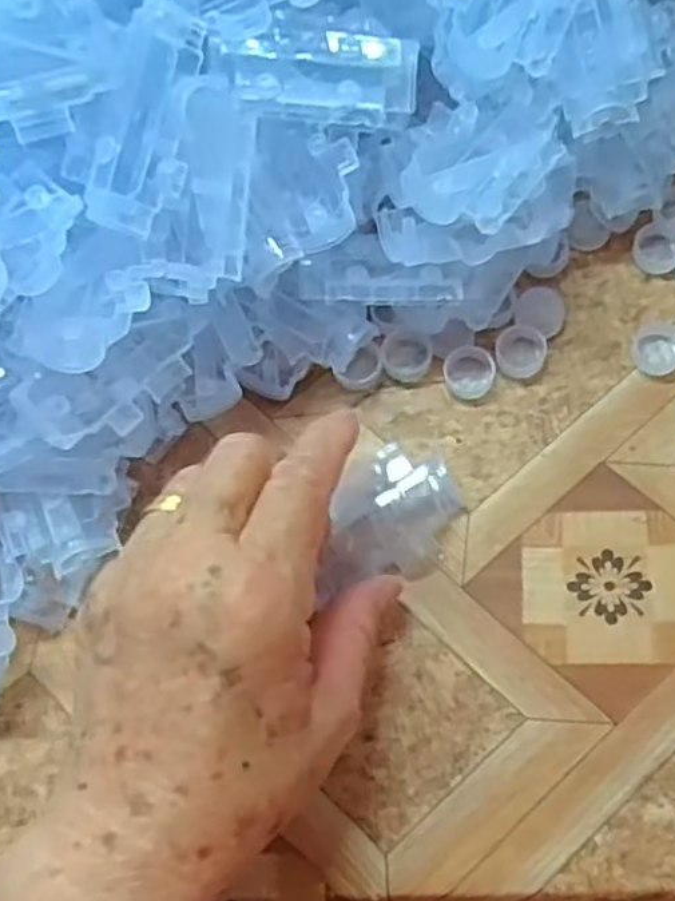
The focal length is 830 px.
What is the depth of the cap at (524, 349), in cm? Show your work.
Edge pixels: (521, 324), (521, 381)
Actual span ≈ 2.3 cm
Span in the image = 381 - 324 = 57 px
Distance = focal length * actual span / span in the image = 830 * 2.3 / 57 = 33.5 cm
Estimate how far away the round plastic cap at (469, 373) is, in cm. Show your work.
Edge pixels: (469, 344), (469, 401)
Actual span ≈ 2.3 cm
Span in the image = 401 - 344 = 57 px
Distance = focal length * actual span / span in the image = 830 * 2.3 / 57 = 33.5 cm
